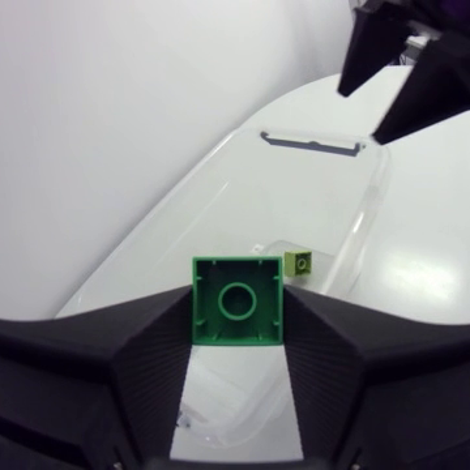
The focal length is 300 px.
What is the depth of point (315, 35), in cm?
94.1
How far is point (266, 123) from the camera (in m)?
0.705
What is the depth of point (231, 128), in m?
0.744
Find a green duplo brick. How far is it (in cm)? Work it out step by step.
Location: (238, 300)
Opposite edges: (237, 257), (237, 345)
Apparent size = 345 - 257 = 88 px
Physical size: about 3.2 cm
Depth = focal length * physical size / apparent size = 300 * 3.2 / 88 = 10.9 cm
